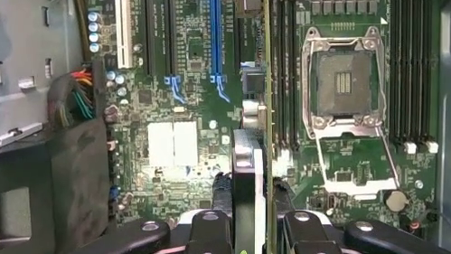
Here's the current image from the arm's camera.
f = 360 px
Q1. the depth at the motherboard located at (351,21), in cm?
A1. around 32.4 cm

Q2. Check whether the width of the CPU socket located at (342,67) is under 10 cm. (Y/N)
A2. Y

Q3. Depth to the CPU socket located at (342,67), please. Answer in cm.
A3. around 32.5 cm

